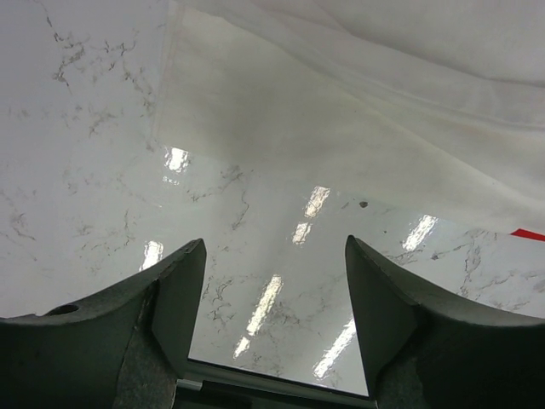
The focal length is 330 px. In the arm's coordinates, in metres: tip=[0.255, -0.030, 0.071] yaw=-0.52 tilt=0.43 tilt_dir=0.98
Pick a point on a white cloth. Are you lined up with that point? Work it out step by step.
White cloth: at (407, 104)
Going straight down, the gripper lands at: (271, 191)
Error right in the picture ≈ 0.075 m
Error up in the picture ≈ 0.051 m
Picture right, in the arm's axes = (cos(yaw), sin(yaw)) = (cos(-0.52), sin(-0.52)) = (0.868, -0.497)
Picture up, in the arm's axes = (-sin(yaw), cos(yaw)) = (0.497, 0.868)
Move = error right × picture right + error up × picture up = 0.075 × (0.868, -0.497) + 0.051 × (0.497, 0.868) = (0.090, 0.007) m
Goal = tip + move = (0.255, -0.030) + (0.090, 0.007) = (0.345, -0.023) m
Length of the move = √(0.090² + 0.007²) = 0.090 m
Lined up (within 0.02 m)? 0.090 ≥ 0.02, so no
